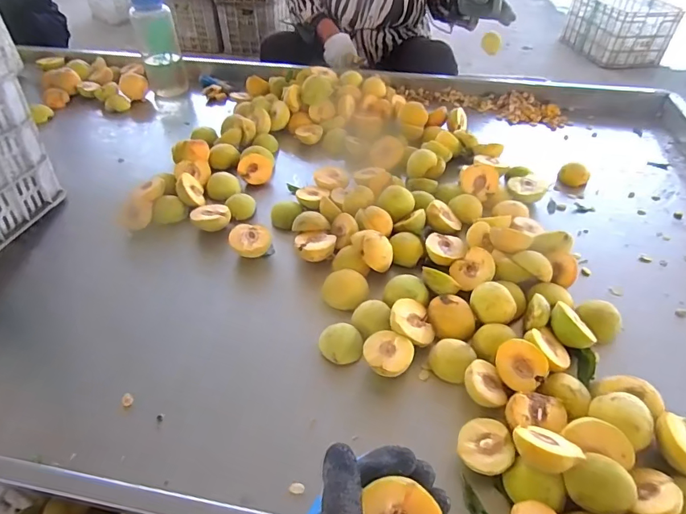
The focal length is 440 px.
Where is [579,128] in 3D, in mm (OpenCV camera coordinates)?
(557, -304, 1044)

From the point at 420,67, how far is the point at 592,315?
0.974 meters

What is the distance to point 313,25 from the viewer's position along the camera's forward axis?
1.299 metres

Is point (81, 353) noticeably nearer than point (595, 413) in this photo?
No

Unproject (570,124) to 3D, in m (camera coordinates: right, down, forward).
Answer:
(0.544, -0.319, 1.062)

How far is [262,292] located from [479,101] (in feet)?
2.444

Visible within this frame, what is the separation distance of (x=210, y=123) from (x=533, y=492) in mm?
1074

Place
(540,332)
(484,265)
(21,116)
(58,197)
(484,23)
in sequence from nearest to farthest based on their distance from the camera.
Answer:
(540,332)
(484,265)
(21,116)
(58,197)
(484,23)

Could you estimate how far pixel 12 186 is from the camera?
2.332 feet

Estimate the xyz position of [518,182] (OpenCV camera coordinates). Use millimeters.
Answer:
(329, -139, 829)

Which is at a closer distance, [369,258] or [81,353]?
[369,258]

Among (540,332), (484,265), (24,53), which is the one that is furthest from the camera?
(24,53)

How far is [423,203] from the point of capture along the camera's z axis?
779mm

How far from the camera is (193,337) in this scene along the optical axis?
0.790m

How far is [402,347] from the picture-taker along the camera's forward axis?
1.831 ft

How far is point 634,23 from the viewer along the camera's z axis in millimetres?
2209

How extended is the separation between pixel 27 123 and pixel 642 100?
1312mm

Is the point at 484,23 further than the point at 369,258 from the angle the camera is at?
Yes

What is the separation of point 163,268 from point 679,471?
76.8 centimetres

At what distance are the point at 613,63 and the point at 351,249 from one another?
92.88 inches

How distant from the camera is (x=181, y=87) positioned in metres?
1.179

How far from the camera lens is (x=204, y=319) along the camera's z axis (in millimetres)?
794

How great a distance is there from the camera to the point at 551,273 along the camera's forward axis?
646 mm
